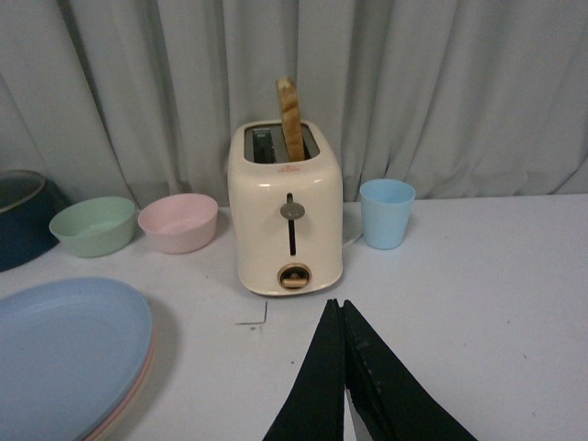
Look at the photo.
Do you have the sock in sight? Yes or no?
no
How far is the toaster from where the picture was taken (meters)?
0.364 m
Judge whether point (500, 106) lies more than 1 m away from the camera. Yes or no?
no
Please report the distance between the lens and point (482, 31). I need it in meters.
0.495 m
